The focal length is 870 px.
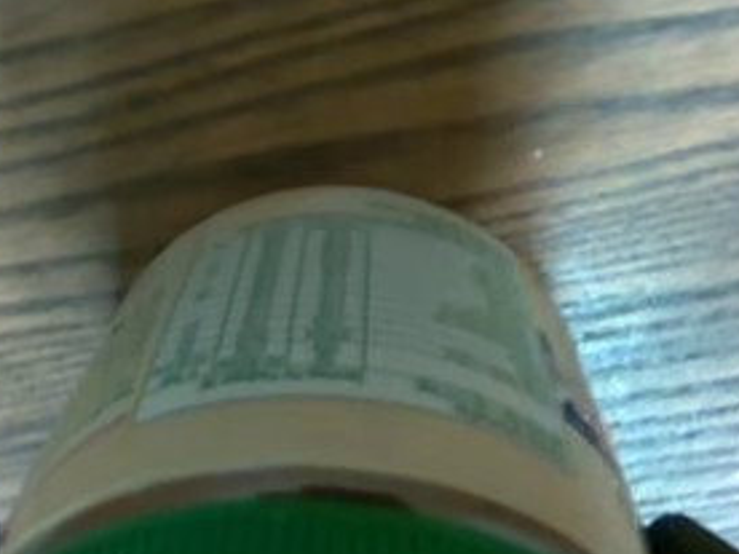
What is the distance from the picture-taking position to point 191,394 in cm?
7.7

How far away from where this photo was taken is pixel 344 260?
0.319 feet

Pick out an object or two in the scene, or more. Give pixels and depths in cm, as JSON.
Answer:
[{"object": "small jar", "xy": [333, 362], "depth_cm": 8.0}]

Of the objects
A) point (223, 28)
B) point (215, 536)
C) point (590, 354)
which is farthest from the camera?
point (590, 354)

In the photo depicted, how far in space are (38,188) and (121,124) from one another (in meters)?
0.016

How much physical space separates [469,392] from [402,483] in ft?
0.049

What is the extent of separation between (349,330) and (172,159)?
4.4 cm

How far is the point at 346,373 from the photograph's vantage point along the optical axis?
7.8 cm

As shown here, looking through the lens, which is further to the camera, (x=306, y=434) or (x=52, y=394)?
(x=52, y=394)

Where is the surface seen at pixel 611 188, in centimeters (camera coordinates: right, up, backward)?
(3.2, 1.2, -11.7)

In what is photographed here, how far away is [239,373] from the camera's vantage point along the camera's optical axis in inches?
3.10

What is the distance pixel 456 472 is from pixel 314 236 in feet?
0.134

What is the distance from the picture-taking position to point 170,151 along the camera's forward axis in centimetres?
11.4

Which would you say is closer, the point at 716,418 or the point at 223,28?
the point at 223,28

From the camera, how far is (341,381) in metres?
0.077

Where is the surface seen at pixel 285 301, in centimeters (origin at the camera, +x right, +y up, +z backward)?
(-0.9, -0.2, -9.0)

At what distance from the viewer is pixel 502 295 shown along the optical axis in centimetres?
10.2

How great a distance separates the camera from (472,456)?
0.073 metres
